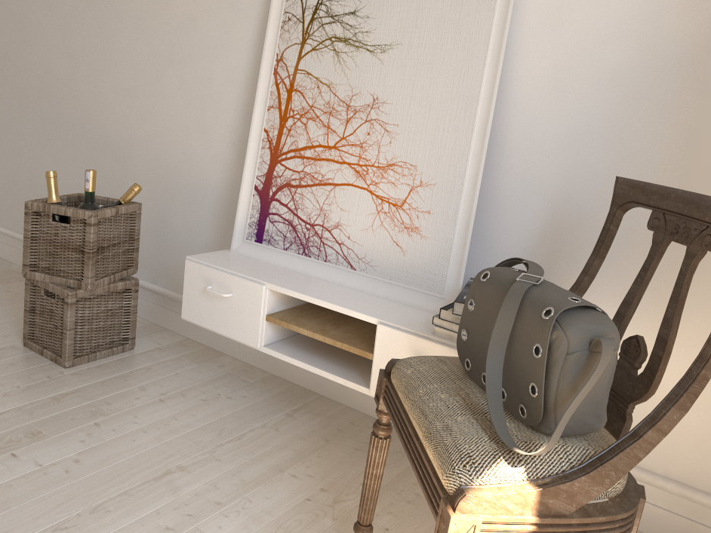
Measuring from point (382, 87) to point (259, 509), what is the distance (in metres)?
1.17

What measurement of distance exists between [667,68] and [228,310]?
1.38m

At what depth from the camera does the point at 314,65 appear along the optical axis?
2.05m

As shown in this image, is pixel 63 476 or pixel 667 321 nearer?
pixel 667 321

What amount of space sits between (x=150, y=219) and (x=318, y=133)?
3.37ft

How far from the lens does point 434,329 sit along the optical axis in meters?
1.66

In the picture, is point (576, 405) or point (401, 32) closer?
point (576, 405)

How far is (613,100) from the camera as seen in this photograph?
1625 millimetres

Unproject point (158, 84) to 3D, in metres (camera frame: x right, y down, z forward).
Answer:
(-0.79, -0.73, 2.61)

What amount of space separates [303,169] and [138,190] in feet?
2.26

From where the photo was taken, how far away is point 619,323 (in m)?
1.33

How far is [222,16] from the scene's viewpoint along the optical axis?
7.73 ft

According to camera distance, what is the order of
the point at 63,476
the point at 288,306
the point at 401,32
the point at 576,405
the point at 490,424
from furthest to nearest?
the point at 288,306 → the point at 401,32 → the point at 63,476 → the point at 490,424 → the point at 576,405

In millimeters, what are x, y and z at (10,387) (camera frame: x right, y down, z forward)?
(-1070, 371, 2134)

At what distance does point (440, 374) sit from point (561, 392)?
0.98 feet

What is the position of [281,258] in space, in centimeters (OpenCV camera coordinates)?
(-23, -3, 214)

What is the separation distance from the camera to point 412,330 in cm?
168

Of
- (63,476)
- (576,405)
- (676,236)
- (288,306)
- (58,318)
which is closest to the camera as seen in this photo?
(576,405)

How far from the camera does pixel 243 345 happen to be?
250 cm

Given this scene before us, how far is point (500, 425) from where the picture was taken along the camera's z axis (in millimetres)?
1105

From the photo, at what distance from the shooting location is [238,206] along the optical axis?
2232mm

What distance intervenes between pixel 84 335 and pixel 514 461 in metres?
1.73

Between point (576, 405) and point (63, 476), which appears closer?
point (576, 405)
